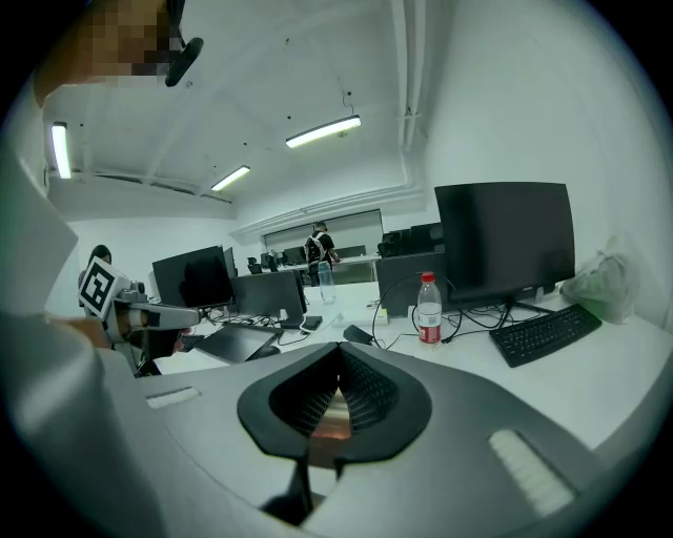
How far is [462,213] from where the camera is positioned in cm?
37.8

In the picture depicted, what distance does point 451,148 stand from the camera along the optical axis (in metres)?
1.418

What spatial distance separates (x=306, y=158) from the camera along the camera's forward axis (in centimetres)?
320.1

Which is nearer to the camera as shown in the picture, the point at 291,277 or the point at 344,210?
the point at 291,277

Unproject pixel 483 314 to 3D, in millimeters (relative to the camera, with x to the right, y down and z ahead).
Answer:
(539, 183, 452)

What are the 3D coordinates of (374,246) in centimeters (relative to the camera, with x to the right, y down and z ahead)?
(87.8, -45.6, 369.9)

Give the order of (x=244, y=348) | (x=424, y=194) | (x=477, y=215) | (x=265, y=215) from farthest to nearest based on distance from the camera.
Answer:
1. (x=265, y=215)
2. (x=424, y=194)
3. (x=244, y=348)
4. (x=477, y=215)

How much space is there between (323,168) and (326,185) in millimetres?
421

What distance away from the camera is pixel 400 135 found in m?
2.166

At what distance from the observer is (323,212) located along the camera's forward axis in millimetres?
3726

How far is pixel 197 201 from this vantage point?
3.322 metres

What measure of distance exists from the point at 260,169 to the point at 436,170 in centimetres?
381.4

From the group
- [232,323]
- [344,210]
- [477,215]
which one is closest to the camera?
[477,215]

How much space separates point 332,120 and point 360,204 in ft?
5.905

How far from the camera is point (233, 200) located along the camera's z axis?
14.446 ft

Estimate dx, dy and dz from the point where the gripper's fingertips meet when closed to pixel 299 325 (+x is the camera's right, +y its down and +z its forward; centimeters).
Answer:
(-16.2, 20.7, 54.7)

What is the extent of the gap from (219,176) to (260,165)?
46.04 inches

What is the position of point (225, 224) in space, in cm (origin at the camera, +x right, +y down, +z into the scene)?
(-342.4, -125.6, 416.2)

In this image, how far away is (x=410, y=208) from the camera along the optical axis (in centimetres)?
316.4

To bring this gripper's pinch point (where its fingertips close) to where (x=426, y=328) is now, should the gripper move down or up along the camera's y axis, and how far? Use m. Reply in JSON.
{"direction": "down", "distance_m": 0.114}

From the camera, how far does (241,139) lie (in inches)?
88.60

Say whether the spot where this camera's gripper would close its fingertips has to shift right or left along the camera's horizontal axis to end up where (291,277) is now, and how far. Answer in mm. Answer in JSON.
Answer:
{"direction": "left", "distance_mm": 211}

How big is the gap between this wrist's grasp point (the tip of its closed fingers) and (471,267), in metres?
0.493

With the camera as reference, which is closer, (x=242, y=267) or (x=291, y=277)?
(x=291, y=277)

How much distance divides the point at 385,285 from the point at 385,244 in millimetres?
2218

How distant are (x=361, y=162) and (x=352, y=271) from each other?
7.939ft

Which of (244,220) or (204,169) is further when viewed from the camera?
(244,220)
